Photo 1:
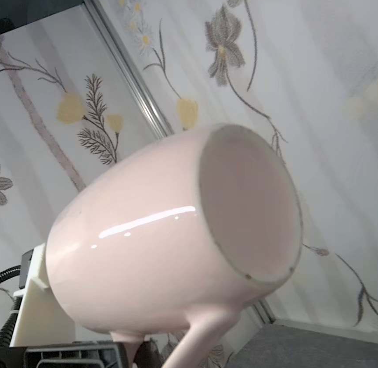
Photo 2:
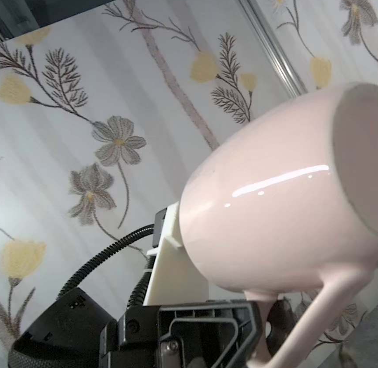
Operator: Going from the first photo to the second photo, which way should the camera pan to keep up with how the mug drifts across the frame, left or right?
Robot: right
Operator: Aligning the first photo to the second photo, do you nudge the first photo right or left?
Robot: right
